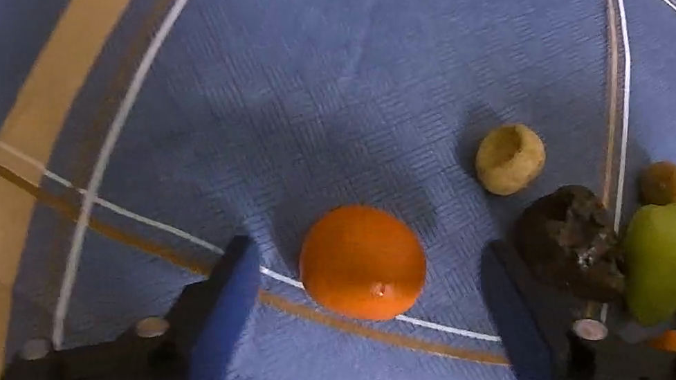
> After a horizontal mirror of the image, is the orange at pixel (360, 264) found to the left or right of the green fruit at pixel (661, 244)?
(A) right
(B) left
A
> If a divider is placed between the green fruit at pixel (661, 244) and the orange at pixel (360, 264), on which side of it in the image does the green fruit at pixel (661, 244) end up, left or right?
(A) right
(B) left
A
